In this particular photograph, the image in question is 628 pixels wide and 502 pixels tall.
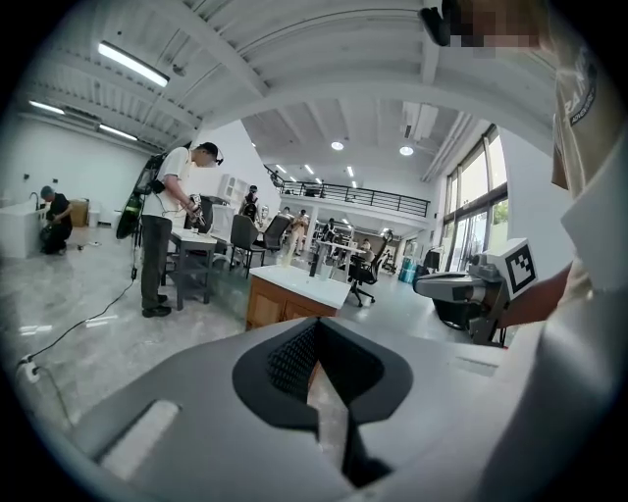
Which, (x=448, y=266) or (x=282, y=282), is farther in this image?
(x=448, y=266)

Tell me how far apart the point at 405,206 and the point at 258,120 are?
7790mm

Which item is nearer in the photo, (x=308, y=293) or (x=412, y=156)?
(x=308, y=293)

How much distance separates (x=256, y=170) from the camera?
165.67 inches

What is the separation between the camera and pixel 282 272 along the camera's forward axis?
1.021 metres

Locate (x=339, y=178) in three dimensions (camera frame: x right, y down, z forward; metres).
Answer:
(1.079, -3.297, 6.728)

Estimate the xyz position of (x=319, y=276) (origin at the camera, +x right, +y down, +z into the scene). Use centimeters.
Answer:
(2.1, 22.5, 109.3)

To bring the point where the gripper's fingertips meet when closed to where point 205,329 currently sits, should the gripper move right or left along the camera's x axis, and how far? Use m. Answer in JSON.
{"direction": "left", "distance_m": 1.029}

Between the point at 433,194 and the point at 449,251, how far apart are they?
285.1cm

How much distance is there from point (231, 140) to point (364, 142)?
18.507 feet

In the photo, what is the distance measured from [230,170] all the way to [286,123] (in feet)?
13.869

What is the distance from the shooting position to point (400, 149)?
4442 millimetres

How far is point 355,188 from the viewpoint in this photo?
6.435 meters

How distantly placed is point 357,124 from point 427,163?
340.9 centimetres

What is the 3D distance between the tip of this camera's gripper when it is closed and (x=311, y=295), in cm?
65.3

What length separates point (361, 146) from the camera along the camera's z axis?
5912 millimetres

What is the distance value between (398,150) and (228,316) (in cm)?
784.4

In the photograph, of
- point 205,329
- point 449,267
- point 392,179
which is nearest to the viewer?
point 205,329

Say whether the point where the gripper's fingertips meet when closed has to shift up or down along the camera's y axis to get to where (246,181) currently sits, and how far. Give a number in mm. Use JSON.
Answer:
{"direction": "up", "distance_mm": 2010}

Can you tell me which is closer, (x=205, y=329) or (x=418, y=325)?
(x=205, y=329)

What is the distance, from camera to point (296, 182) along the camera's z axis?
7158mm

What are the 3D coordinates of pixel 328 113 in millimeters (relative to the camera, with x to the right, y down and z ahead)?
(473, -5500, 4825)

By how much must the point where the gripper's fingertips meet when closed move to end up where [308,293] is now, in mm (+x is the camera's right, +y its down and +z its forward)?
(-49, 187, 628)

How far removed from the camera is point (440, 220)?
434.0 cm

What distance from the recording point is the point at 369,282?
1999 millimetres

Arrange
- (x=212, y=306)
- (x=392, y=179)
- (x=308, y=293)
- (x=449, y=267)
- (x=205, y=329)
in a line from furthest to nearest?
(x=392, y=179)
(x=449, y=267)
(x=212, y=306)
(x=205, y=329)
(x=308, y=293)

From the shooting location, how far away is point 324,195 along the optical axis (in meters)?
6.893
